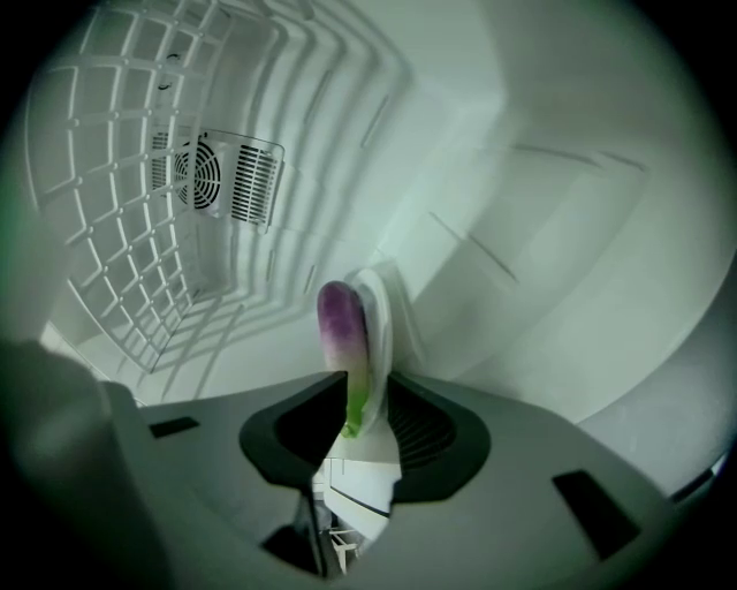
10 centimeters: is the point at (229, 225) farther than that from the camera? Yes or no? Yes
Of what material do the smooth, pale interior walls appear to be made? The walls appear to be made of plastic.
Need depth of the eggplant at (342, 328) from the camera. (Unit: centimetres) Tell me briefly. The camera is 14.8 centimeters from the eggplant at (342, 328).
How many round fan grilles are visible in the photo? There is one round fan grille.
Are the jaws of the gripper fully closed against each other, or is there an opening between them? The jaws are not fully closed, as there is an opening between them.
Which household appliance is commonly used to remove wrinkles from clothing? A clothes iron
